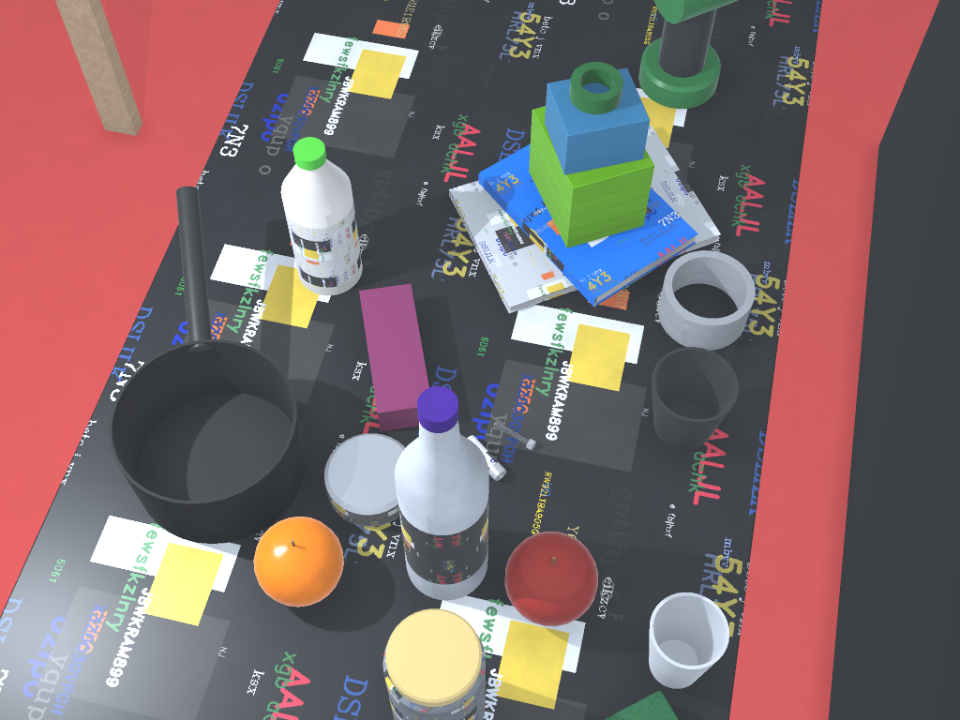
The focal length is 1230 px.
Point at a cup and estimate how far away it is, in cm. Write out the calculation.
Position in the image: (685, 638)
Opposite edges: (689, 592), (689, 685)
Apparent span = 685 - 592 = 93 px
Actual span ≈ 8.1 cm
Distance = focal length · actual span / apparent span = 1230 · 8.1 / 93 = 107.1 cm
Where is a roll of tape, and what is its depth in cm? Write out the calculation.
Position in the image: (593, 99)
Opposite edges: (570, 85), (622, 90)
Apparent span = √((622 - 570)² + (90 - 85)²) = 52 px
Actual span ≈ 5.0 cm
Distance = focal length · actual span / apparent span = 1230 · 5.0 / 52 = 118.3 cm
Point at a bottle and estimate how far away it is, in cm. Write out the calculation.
Position in the image: (443, 502)
Opposite edges: (397, 493), (488, 493)
Apparent span = 488 - 397 = 91 px
Actual span ≈ 7.3 cm
Distance = focal length · actual span / apparent span = 1230 · 7.3 / 91 = 98.7 cm
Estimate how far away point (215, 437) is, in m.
1.210
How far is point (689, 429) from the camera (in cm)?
115.3
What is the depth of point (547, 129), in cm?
124.8
